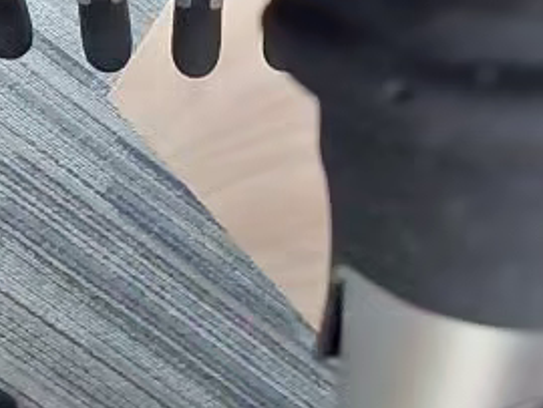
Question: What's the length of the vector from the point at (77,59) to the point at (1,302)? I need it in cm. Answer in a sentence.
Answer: Measured point to point, the point at (77,59) and the point at (1,302) are 25.2 centimeters apart.

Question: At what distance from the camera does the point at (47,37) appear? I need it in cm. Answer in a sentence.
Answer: The camera sees the point at (47,37) at a depth of 58.3 centimeters.

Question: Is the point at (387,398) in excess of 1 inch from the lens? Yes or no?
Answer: Yes.

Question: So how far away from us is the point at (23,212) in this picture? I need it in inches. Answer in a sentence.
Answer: In this image, the depth of the point at (23,212) is roughly 21.6 inches.

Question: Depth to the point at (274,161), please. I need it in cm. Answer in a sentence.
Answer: The camera sees the point at (274,161) at a depth of 42.4 centimeters.

